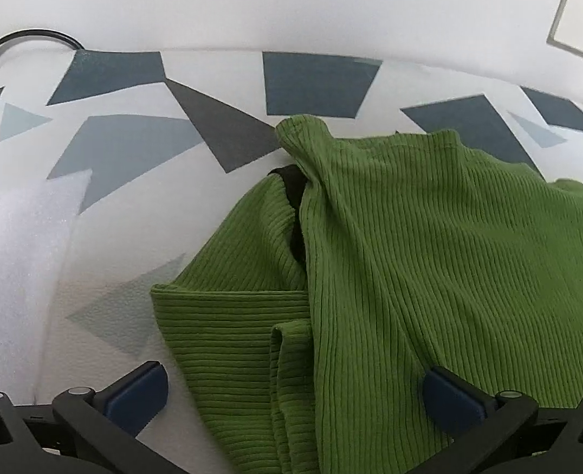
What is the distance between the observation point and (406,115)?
0.905 ft

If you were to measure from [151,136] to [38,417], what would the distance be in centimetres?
19.9

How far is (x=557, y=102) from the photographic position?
0.343 metres

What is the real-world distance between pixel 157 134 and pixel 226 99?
5.9 centimetres

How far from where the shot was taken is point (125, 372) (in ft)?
0.471

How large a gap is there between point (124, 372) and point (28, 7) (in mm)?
354

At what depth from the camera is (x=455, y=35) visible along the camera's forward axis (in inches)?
12.82

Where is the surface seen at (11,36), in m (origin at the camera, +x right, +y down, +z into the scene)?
(-0.268, -0.201, 0.281)

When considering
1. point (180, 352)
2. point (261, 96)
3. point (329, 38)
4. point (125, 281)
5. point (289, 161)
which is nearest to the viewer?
point (180, 352)

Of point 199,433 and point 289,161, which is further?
point 289,161

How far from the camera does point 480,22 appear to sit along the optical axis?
12.32 inches

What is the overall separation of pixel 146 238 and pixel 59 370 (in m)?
0.076

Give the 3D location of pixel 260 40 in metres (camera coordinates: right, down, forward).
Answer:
(-0.028, -0.179, 0.334)

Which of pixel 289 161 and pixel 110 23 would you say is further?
pixel 110 23

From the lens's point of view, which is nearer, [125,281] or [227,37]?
[125,281]

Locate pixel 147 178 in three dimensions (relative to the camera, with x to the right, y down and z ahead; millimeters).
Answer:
(-82, -34, 216)

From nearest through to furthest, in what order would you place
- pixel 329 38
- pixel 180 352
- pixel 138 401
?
pixel 138 401 → pixel 180 352 → pixel 329 38

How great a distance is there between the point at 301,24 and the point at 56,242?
0.889 feet

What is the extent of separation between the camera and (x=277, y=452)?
0.115 m

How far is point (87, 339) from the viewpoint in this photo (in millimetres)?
151

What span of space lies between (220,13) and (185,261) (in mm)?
247

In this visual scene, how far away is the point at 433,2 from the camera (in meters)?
0.303

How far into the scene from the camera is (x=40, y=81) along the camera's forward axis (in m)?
0.291
